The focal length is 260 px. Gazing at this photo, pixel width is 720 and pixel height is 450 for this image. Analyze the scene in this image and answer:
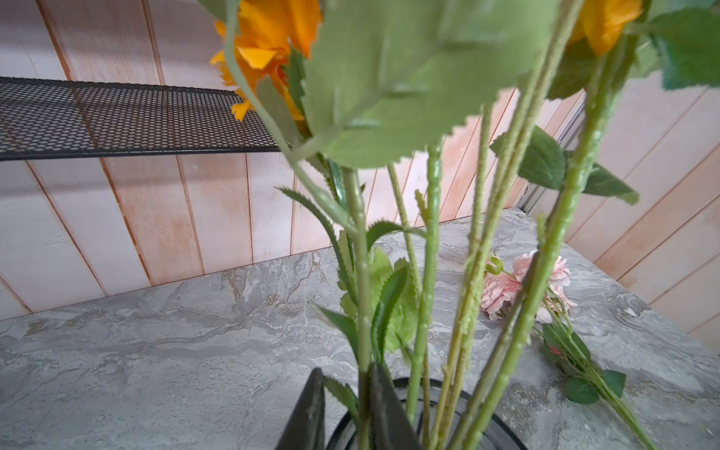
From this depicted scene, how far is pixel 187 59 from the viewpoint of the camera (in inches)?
9.66

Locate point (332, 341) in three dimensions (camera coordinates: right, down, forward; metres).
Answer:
(-0.039, 0.146, 0.352)

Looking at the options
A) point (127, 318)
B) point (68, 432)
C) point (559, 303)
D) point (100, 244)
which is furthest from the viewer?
point (559, 303)

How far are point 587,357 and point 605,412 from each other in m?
0.071

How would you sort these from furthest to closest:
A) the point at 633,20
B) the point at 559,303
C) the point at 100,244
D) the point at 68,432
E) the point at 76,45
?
the point at 559,303 > the point at 100,244 > the point at 68,432 > the point at 76,45 > the point at 633,20

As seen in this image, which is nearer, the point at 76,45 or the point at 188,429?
the point at 76,45

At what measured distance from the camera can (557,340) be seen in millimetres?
387

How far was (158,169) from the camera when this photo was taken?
27.7 centimetres

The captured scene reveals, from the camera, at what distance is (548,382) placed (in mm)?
381

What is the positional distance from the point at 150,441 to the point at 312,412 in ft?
0.951

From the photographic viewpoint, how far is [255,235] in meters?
0.383

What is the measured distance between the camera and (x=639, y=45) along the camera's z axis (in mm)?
92

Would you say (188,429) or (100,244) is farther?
(100,244)

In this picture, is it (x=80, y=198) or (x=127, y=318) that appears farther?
(x=127, y=318)

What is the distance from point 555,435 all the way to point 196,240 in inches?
20.16

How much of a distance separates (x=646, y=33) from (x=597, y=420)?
455 millimetres

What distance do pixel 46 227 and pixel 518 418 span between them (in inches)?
22.54

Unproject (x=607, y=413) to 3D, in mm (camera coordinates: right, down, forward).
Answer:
(330, 236, 366)

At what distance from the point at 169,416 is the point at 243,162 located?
26.4cm

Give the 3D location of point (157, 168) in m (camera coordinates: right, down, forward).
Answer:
(-0.221, -0.057, 0.276)

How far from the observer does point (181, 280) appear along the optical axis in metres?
0.365

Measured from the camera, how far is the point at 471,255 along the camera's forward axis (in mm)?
98

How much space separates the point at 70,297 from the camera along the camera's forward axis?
307 millimetres
